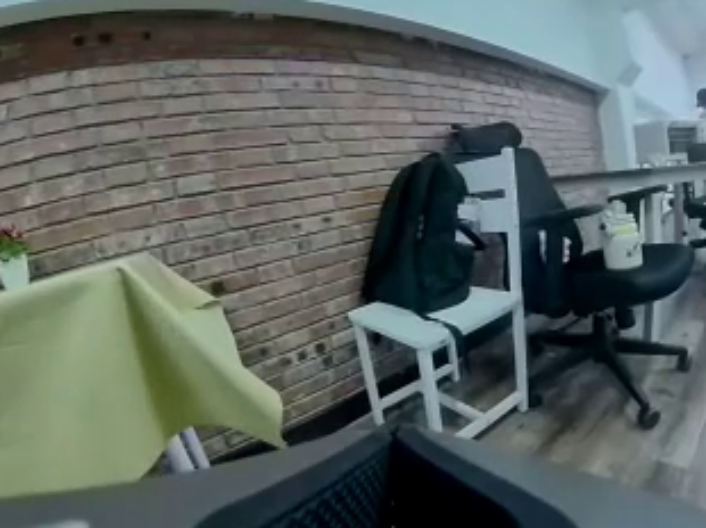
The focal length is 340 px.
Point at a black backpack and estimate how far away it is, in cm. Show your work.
Pixel: (422, 271)
Edge pixels: (408, 309), (449, 162)
Size in pixels = √((449 - 408)² + (309 - 162)²) = 153 px
Physical size ≈ 46.5 cm
Depth = focal length · physical size / size in pixels = 340 · 46.5 / 153 = 103.3 cm
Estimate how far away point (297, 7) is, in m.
0.901
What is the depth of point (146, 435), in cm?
33.4
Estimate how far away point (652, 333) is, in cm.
124.8
